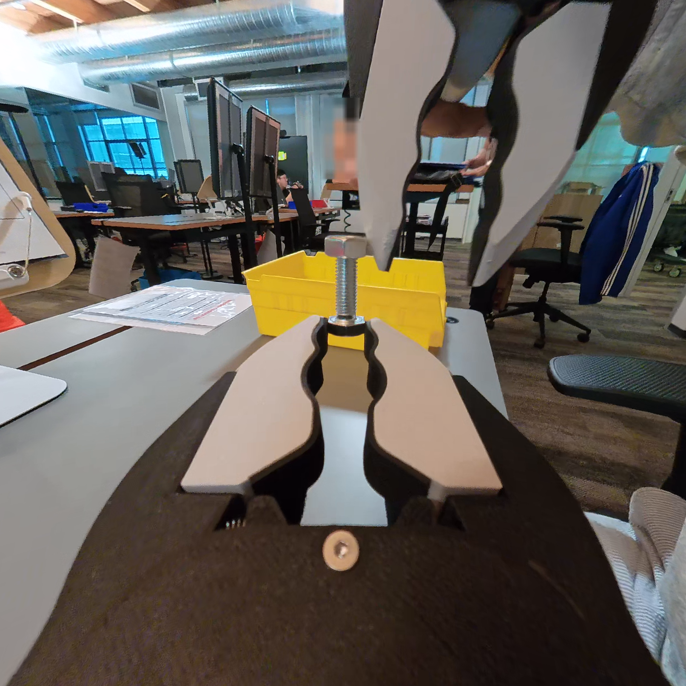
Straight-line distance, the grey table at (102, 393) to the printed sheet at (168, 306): 0.30m.
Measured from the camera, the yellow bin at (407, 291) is 0.38m away.
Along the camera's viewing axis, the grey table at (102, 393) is 0.35m out.
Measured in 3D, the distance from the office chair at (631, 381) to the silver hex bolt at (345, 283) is 0.36m.
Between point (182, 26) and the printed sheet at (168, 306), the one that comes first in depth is the printed sheet at (168, 306).
